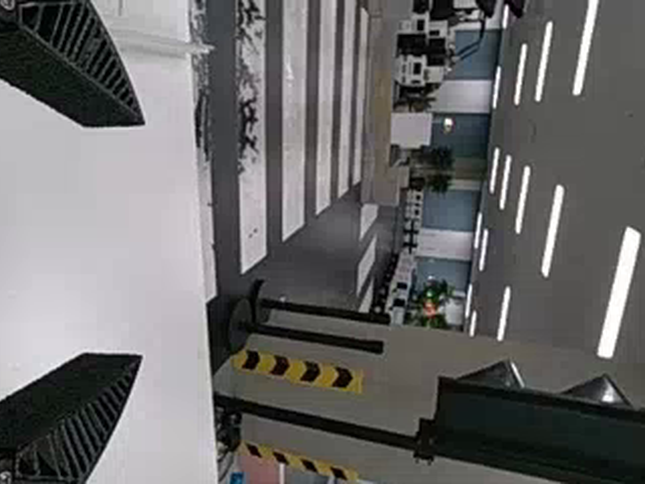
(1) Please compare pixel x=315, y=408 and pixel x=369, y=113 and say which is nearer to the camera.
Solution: pixel x=315, y=408
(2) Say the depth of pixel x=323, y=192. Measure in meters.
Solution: ~4.44 m
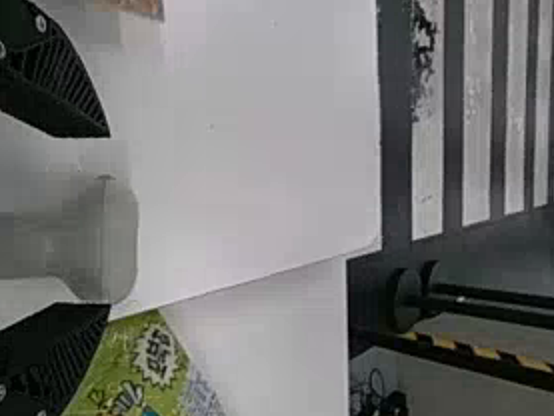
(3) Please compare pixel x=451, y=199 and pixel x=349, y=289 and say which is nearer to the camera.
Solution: pixel x=349, y=289
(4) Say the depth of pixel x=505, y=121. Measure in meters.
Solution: ~3.49 m
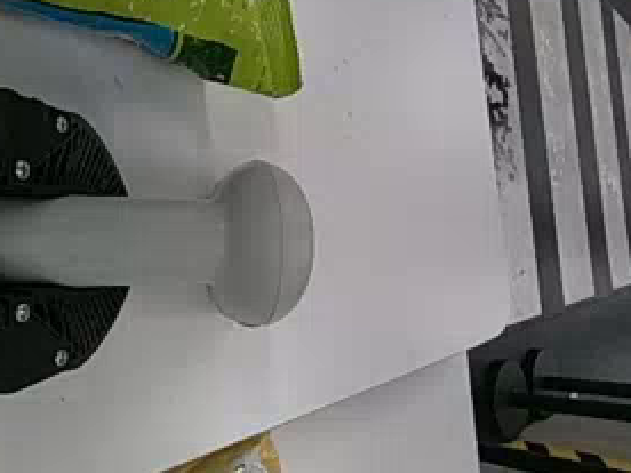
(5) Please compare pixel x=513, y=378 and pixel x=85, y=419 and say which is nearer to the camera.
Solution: pixel x=85, y=419
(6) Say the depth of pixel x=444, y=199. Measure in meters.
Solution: ~0.41 m
